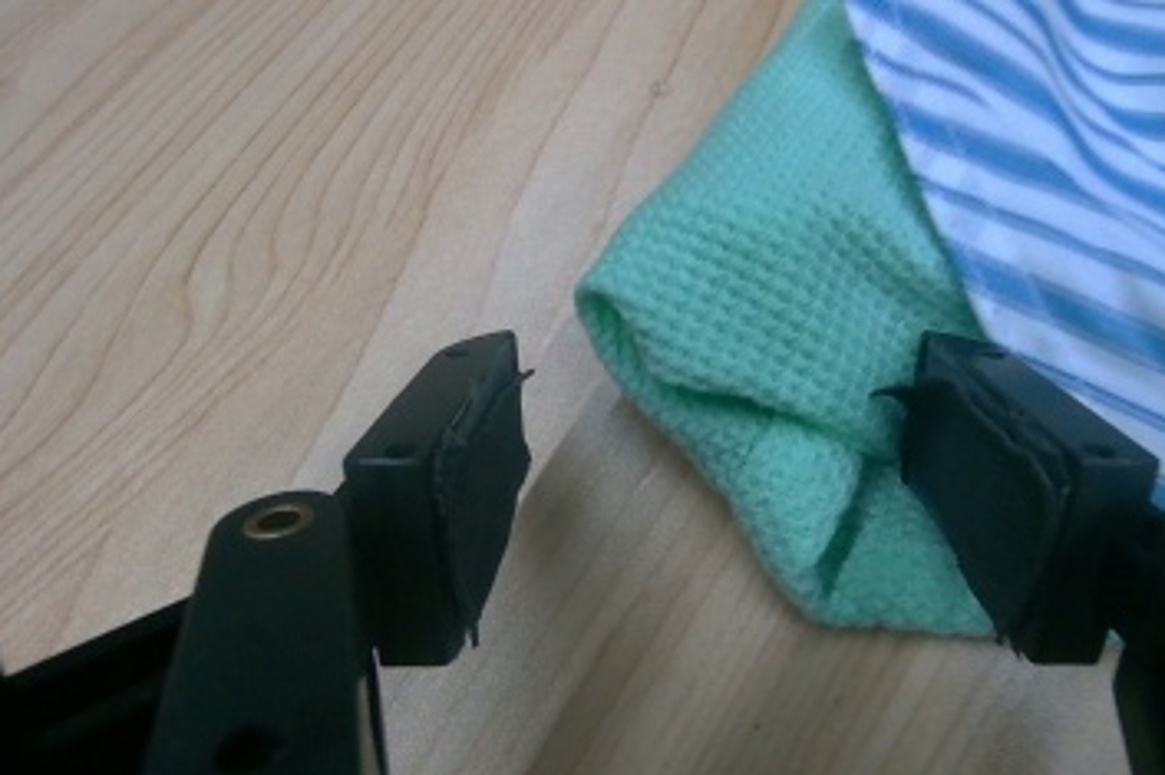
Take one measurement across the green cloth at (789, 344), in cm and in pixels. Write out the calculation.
Actual span ~ 7.1 cm
Opposite edges: (703, 143), (911, 629)
Span in the image = sqrt((911 - 703)**2 + (629 - 143)**2) = 529 px
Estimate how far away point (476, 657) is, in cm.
10.3
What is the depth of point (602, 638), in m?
0.103
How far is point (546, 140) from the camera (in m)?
0.138
